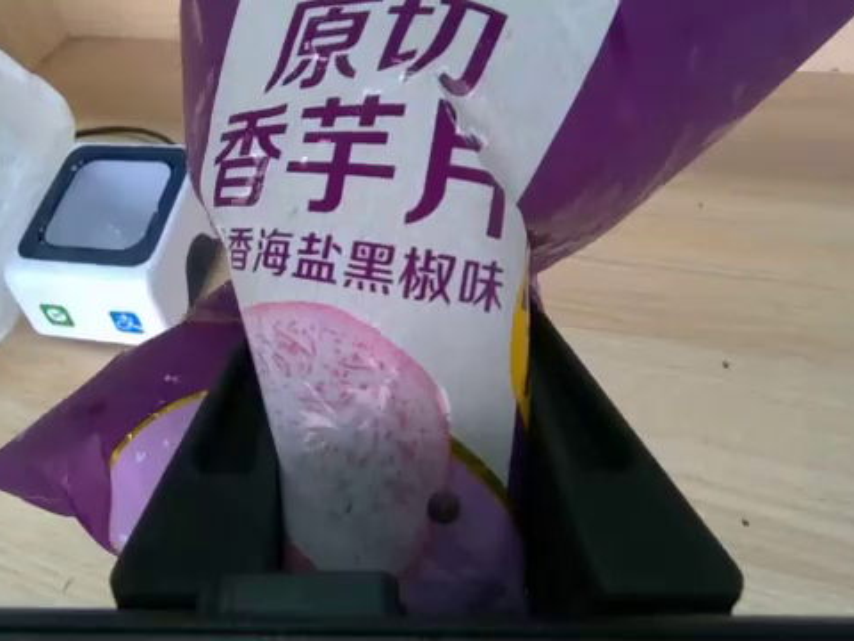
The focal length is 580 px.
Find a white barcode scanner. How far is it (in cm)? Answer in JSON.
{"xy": [112, 260], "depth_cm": 31.1}
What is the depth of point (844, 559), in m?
0.24
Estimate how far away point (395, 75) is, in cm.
7.8
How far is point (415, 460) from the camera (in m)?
0.08
